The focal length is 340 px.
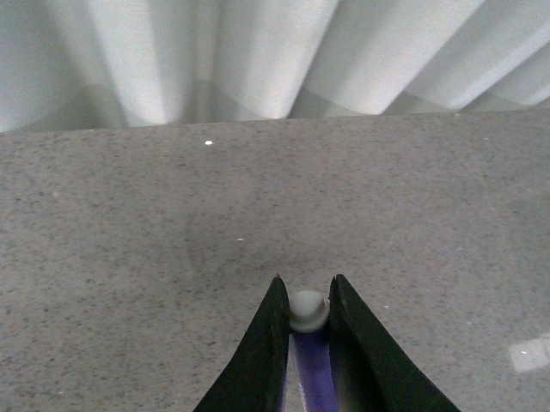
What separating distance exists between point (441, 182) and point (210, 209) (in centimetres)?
25.7

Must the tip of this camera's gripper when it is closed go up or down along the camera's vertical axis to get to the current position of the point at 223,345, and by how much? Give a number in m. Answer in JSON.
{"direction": "down", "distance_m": 0.086}

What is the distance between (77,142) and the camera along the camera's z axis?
31.0cm

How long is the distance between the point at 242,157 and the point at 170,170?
0.232ft

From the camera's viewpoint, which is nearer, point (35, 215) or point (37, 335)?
point (37, 335)

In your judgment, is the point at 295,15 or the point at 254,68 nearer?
the point at 295,15

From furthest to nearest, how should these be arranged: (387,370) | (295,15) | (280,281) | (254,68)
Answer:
1. (254,68)
2. (295,15)
3. (280,281)
4. (387,370)

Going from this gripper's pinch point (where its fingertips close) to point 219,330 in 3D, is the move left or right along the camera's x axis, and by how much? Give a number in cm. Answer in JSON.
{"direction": "left", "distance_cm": 5.3}

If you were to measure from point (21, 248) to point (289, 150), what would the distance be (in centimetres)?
25.0

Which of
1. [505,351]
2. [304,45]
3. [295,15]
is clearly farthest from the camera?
[505,351]

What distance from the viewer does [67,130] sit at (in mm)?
312

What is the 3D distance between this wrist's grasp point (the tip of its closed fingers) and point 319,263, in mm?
220

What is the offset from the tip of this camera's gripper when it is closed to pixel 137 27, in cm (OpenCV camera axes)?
(-9.6, -13.8, 11.4)

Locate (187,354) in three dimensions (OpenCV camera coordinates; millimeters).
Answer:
(-67, 111, 265)

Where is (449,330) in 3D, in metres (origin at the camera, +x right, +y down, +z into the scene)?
(0.164, 0.112, 0.319)

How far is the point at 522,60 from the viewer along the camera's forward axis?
35.8 cm

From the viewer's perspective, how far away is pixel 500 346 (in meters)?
0.324

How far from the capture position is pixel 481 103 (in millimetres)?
457

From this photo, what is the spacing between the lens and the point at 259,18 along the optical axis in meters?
0.253

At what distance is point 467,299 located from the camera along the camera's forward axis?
0.334 meters

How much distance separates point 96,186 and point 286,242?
0.175 m

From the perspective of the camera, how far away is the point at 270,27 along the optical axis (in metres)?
0.255

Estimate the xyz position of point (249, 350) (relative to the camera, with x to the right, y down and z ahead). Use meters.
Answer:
(-0.005, 0.028, 0.069)

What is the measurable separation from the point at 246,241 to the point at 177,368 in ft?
0.380

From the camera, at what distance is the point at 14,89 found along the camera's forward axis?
271 mm

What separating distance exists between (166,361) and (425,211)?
28.9 centimetres
